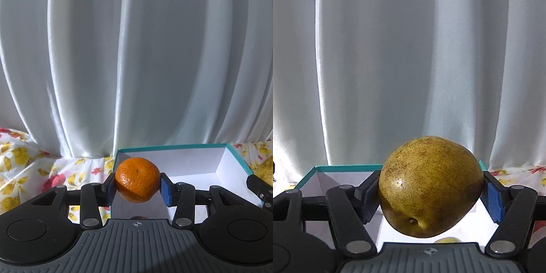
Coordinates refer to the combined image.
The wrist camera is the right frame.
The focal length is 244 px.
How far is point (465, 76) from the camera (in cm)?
42.6
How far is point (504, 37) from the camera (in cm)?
40.9
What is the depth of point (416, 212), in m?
0.099
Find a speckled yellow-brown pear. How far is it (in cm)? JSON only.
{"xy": [430, 186], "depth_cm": 10.1}
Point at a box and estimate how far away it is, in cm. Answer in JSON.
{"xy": [336, 168], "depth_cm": 37.8}
